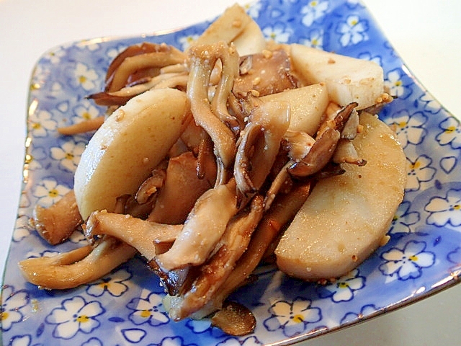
- Set the gripper width for the mushroom stem at column 76, row 265: how wide is it?
- About 1.1 cm
